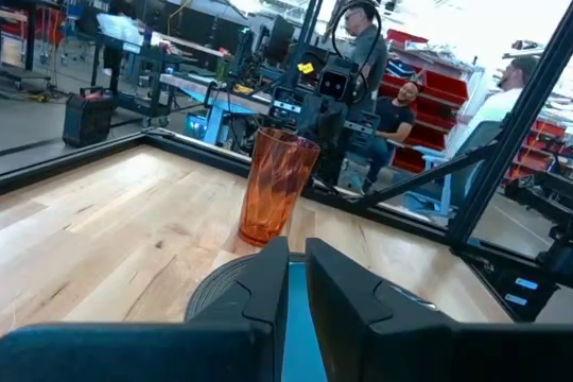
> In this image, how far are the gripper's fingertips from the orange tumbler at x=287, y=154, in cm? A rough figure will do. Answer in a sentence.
Measured from the fingertips, the orange tumbler is 36 cm away.
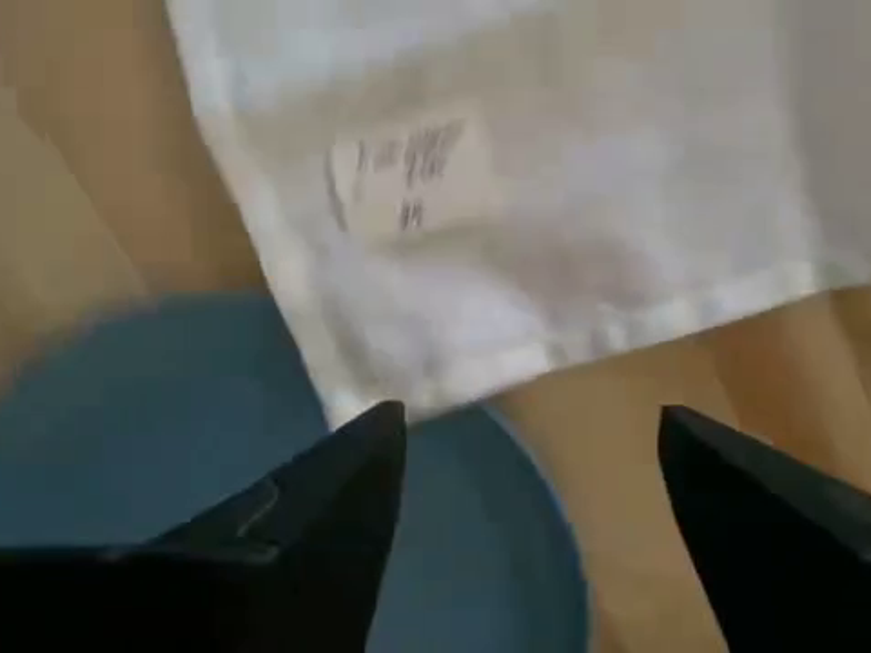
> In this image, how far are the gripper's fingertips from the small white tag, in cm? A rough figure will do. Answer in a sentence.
Measured from the fingertips, the small white tag is 13 cm away.
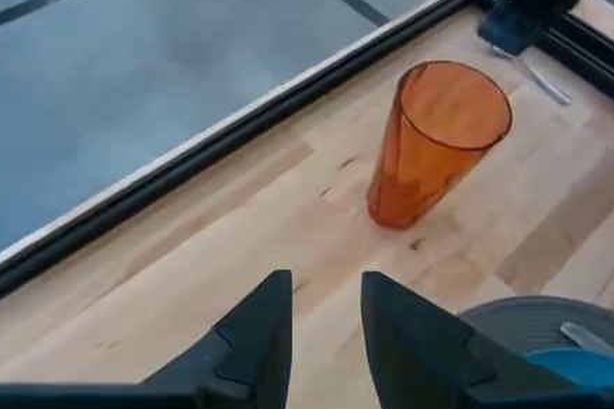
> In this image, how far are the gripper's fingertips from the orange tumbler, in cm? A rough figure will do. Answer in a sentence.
Measured from the fingertips, the orange tumbler is 35 cm away.
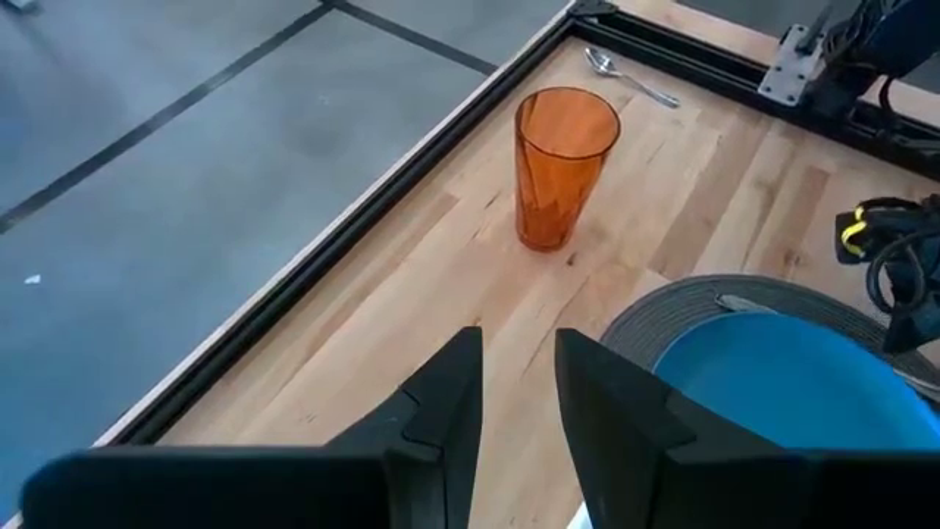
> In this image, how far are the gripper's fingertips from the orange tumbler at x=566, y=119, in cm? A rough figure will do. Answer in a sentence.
Measured from the fingertips, the orange tumbler is 39 cm away.
